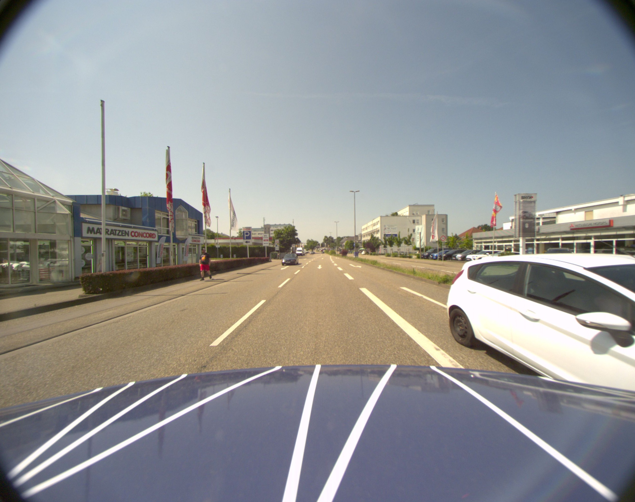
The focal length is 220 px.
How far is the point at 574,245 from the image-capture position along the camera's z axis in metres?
22.7

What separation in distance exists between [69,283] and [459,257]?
116ft

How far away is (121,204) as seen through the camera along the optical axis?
18.8 metres

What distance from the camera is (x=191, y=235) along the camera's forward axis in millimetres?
26571

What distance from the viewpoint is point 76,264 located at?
43.1 ft

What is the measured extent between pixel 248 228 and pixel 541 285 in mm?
24796

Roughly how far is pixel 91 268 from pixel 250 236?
42.0 feet

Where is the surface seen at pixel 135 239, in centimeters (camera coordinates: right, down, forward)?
(-1444, -109, 1757)

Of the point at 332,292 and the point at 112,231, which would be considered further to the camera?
the point at 112,231

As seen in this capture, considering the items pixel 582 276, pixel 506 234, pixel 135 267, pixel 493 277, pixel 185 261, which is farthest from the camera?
pixel 506 234

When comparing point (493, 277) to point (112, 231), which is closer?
point (493, 277)

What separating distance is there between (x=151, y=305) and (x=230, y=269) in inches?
457

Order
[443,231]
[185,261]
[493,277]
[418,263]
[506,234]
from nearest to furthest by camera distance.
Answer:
1. [493,277]
2. [185,261]
3. [418,263]
4. [506,234]
5. [443,231]

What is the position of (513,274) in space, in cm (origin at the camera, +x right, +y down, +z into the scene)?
(243, 26, 278)

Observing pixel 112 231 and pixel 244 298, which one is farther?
pixel 112 231

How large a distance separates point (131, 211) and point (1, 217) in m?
7.18

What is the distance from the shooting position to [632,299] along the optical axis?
2358mm

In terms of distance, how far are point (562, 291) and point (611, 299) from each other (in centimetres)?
93

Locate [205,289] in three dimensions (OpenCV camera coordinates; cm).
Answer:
(-536, 169, 1060)

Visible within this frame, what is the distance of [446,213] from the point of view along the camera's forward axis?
79441 mm

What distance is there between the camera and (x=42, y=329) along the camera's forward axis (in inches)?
203

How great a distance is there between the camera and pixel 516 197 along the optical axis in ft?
63.4

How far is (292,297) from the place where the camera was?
8.11 m
